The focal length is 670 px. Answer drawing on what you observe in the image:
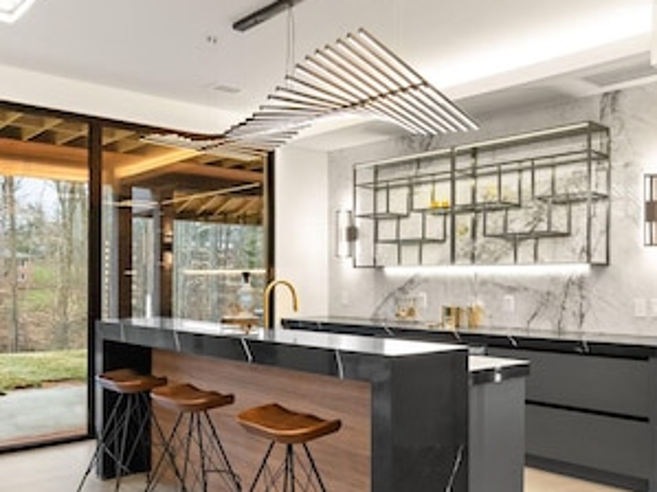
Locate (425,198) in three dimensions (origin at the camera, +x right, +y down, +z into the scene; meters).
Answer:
(0.95, -0.45, 6.46)

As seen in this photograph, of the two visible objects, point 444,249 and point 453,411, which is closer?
point 453,411

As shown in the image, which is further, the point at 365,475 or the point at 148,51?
the point at 148,51

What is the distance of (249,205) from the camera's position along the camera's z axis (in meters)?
7.20

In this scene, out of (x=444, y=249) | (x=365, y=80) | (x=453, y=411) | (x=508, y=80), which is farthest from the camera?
(x=444, y=249)

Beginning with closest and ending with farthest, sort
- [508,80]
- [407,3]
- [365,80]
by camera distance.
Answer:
[365,80] < [407,3] < [508,80]

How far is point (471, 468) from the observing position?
298cm

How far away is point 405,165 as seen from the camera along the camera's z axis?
6648mm

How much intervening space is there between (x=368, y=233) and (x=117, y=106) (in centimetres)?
272

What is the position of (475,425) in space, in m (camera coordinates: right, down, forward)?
(0.68, 0.82, 2.99)

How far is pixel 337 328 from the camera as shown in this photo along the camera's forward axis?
6121 millimetres

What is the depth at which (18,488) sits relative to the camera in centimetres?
440

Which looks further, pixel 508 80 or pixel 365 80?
pixel 508 80

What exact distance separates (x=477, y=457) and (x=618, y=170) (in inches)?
116

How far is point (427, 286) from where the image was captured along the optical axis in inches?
254

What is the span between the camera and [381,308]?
6912 mm

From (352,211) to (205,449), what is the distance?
12.0 ft

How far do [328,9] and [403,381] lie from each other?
267 centimetres

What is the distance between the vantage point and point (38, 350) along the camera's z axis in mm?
5663

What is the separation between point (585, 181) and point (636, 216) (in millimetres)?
497

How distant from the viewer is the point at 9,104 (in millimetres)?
5547

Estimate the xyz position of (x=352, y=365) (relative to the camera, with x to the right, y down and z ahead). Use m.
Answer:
(0.10, 0.48, 2.65)

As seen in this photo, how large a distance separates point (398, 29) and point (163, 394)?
2.86 metres
